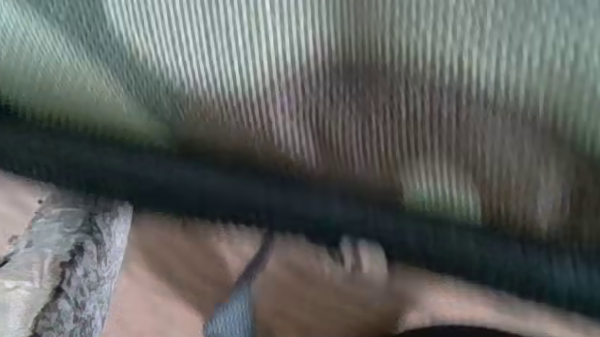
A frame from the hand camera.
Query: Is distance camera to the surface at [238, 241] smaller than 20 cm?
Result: No
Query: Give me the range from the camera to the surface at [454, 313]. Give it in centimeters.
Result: Roughly 24.5 cm
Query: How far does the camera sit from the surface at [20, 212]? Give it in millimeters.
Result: Roughly 363 mm
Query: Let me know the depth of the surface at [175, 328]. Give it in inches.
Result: Roughly 13.0 in
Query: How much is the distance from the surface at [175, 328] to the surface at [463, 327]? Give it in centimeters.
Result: Roughly 16.3 cm
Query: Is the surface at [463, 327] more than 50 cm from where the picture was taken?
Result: No
